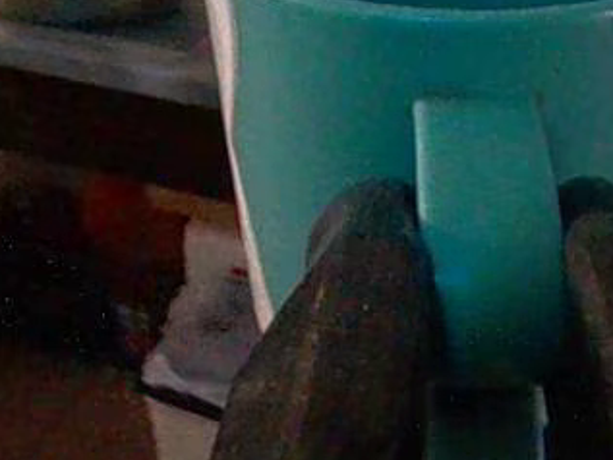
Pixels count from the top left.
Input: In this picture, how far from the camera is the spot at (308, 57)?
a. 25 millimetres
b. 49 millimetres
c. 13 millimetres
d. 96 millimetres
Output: d
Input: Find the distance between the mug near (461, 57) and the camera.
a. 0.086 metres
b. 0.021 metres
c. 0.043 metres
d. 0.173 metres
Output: a
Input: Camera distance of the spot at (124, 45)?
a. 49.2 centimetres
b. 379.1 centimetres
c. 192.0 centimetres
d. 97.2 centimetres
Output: a
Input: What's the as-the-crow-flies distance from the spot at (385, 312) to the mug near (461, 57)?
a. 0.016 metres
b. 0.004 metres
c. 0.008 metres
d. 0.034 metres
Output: d
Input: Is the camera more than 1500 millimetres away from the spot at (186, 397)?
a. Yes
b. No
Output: b
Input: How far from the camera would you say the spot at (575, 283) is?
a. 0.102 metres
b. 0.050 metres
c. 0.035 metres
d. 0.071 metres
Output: d
